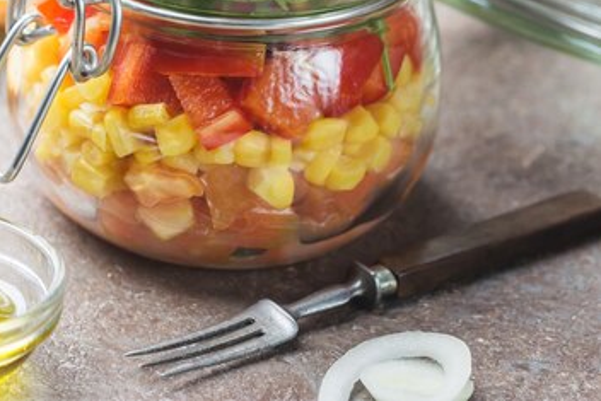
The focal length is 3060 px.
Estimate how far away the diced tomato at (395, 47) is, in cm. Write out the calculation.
Edges: (397, 8), (389, 94)
Real size ≈ 2.0 cm
Size in pixels = √((397 − 389)² + (94 − 8)²) = 86 px
Depth = focal length × real size / size in pixels = 3060 × 2.0 / 86 = 71.2 cm
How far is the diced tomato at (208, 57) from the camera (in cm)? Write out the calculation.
Edges: (154, 57), (264, 62)
Real size ≈ 2.5 cm
Size in pixels = √((264 − 154)² + (62 − 57)²) = 110 px
Depth = focal length × real size / size in pixels = 3060 × 2.5 / 110 = 69.5 cm
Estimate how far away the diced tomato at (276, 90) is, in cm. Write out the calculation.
Edges: (307, 65), (260, 126)
Real size ≈ 1.8 cm
Size in pixels = √((307 − 260)² + (126 − 65)²) = 77 px
Depth = focal length × real size / size in pixels = 3060 × 1.8 / 77 = 71.5 cm
